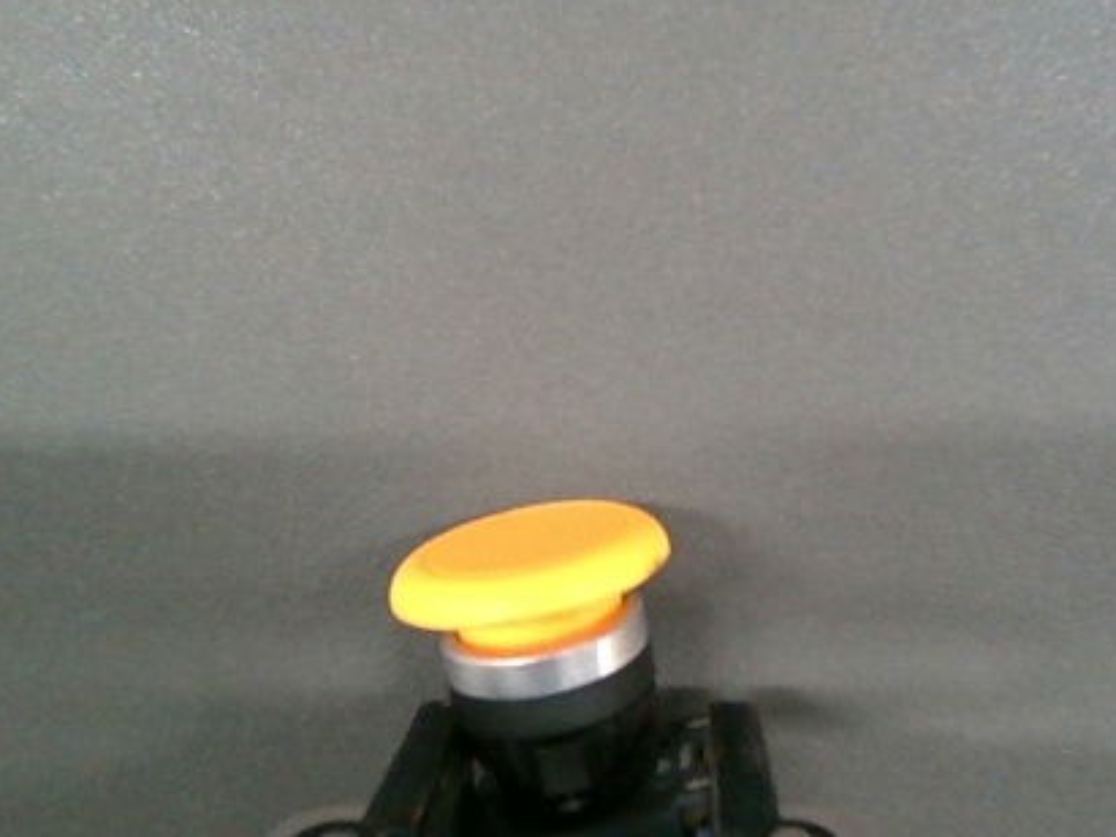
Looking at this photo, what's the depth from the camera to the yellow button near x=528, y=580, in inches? 5.6 in
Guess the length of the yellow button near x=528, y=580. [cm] 4.0 cm
